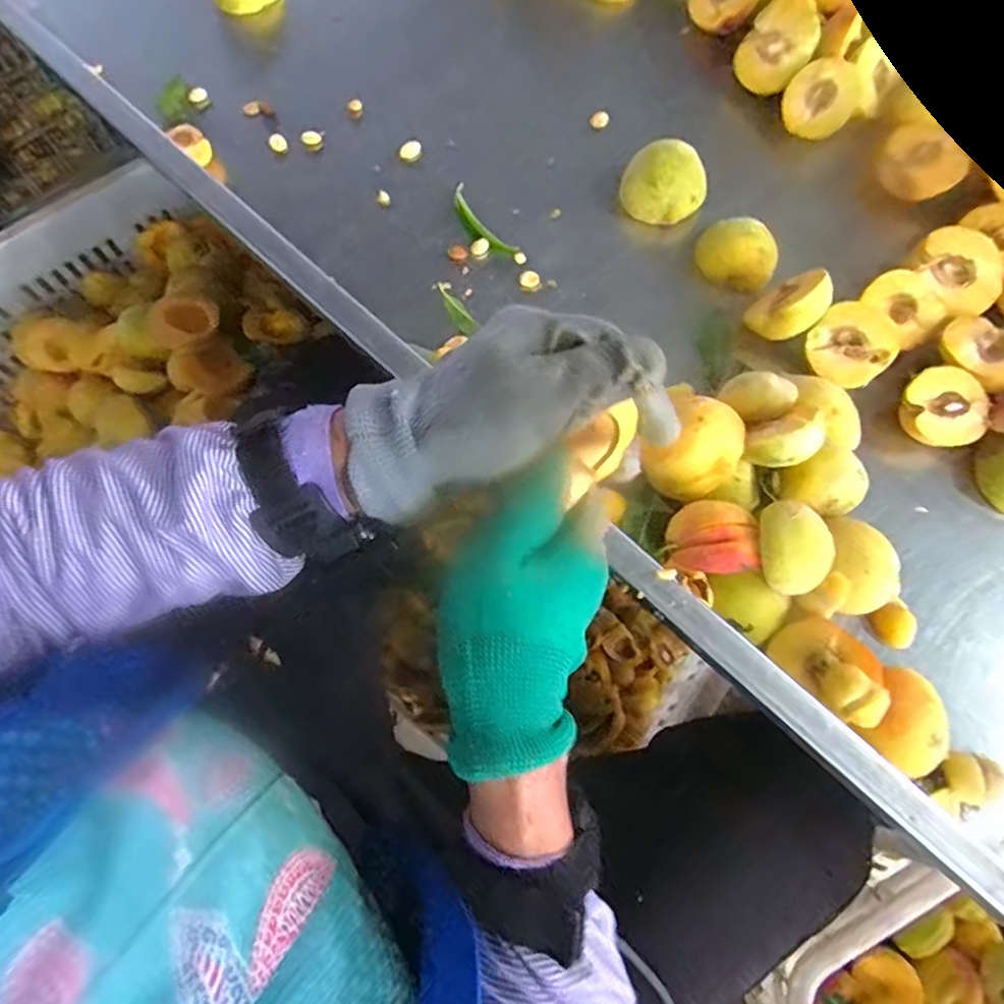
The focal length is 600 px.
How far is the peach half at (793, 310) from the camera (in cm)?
45.0
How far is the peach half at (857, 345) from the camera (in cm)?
44.0
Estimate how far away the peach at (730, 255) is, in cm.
47.8
